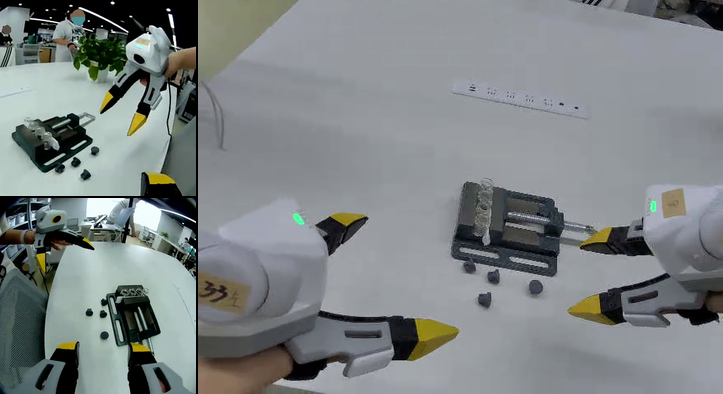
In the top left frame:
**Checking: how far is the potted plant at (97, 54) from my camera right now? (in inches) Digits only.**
31.7

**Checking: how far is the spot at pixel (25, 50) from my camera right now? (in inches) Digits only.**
98.4

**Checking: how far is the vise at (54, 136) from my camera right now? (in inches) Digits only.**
10.2

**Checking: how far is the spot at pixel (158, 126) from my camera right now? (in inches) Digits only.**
20.4

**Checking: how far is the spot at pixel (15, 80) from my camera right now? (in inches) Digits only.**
25.8

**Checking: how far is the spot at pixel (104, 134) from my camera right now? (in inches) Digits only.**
15.0

